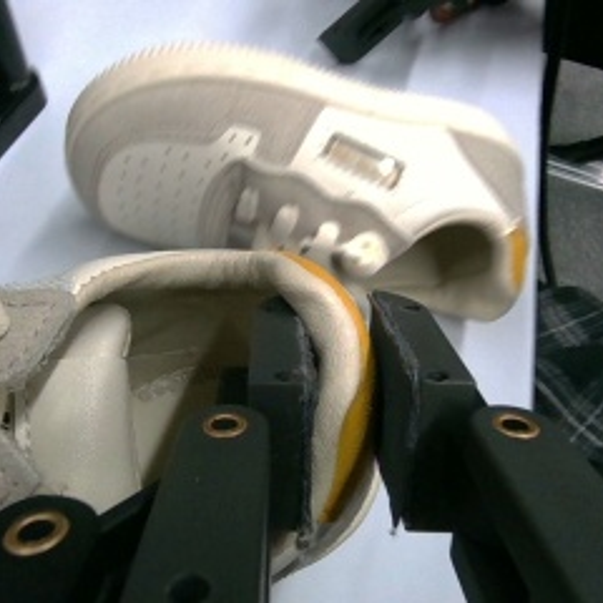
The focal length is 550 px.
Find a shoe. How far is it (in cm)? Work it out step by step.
Location: (239, 152)
Edge pixels: (72, 117), (525, 222)
Span in pixels = √((525 − 72)² + (222 − 117)²) = 465 px
Actual span ≈ 14.8 cm
Depth = focal length × actual span / span in pixels = 550 × 14.8 / 465 = 17.5 cm
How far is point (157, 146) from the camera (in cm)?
16.5
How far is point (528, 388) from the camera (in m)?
0.203
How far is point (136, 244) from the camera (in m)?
0.214
